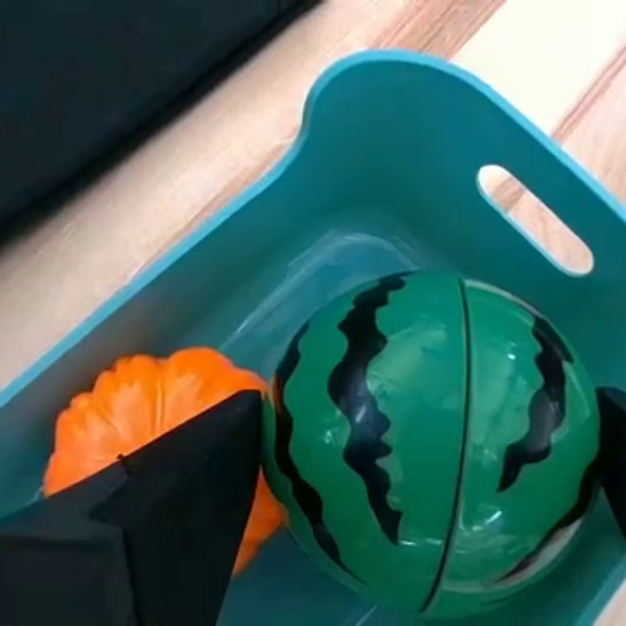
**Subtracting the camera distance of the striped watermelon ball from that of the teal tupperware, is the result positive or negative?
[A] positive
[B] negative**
A

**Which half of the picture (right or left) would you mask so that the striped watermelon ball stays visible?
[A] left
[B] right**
A

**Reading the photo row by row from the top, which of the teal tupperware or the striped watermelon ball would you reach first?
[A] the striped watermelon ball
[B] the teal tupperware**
B

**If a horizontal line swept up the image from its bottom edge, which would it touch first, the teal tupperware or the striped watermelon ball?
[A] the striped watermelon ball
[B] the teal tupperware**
A

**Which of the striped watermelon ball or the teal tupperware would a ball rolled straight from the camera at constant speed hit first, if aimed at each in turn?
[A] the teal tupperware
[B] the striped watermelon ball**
B

